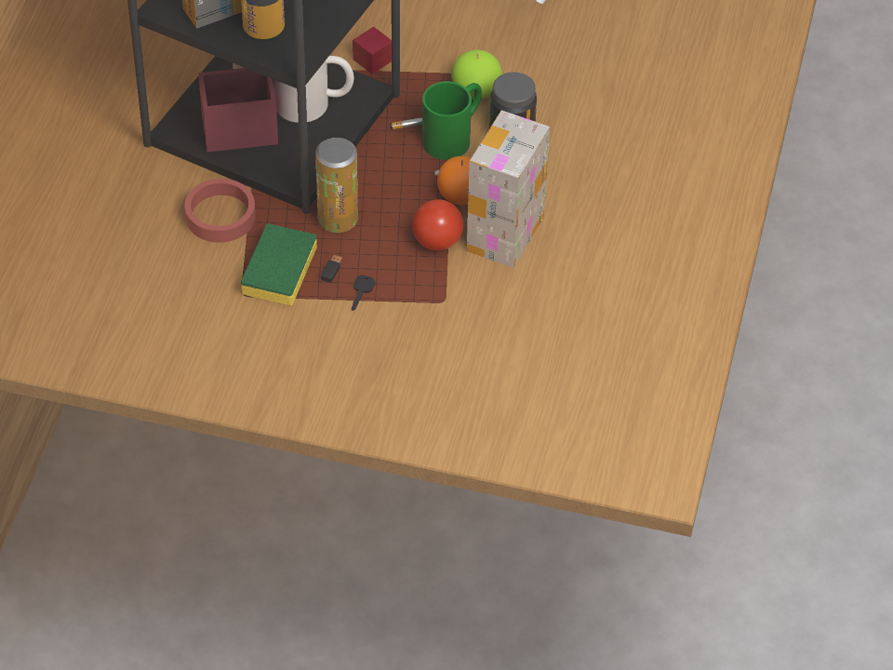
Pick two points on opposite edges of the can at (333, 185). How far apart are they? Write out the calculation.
Real span ≈ 5.2 cm
Edge pixels: (316, 186), (356, 185)
Span in pixels = √((356 - 316)² + (186 - 185)²) = 40 px
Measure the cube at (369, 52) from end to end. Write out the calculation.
Real span ≈ 5.5 cm
Edge pixels: (356, 61), (389, 39)
Span in pixels = √((389 - 356)² + (61 - 39)²) = 40 px
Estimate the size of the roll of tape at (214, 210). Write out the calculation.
Real span ≈ 9.0 cm
Edge pixels: (185, 210), (254, 210)
Span in pixels = 254 - 185 = 69 px
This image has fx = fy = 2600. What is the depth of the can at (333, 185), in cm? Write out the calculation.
Depth = focal length · real span / span in pixels = 2600 · 5.2 / 40 = 338.0 cm
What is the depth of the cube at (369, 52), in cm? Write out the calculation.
Depth = focal length · real span / span in pixels = 2600 · 5.5 / 40 = 357.5 cm
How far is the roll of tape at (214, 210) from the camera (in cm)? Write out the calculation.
Depth = focal length · real span / span in pixels = 2600 · 9.0 / 69 = 339.1 cm
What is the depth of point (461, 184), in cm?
341.2
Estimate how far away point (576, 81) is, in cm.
360.6
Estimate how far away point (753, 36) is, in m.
3.667
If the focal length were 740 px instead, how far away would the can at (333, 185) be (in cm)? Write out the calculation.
Depth = focal length · real span / span in pixels = 740 · 5.2 / 40 = 96.2 cm
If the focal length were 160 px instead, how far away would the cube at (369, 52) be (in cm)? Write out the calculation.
Depth = focal length · real span / span in pixels = 160 · 5.5 / 40 = 22.0 cm
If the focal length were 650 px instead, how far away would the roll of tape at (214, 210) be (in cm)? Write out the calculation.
Depth = focal length · real span / span in pixels = 650 · 9.0 / 69 = 84.8 cm
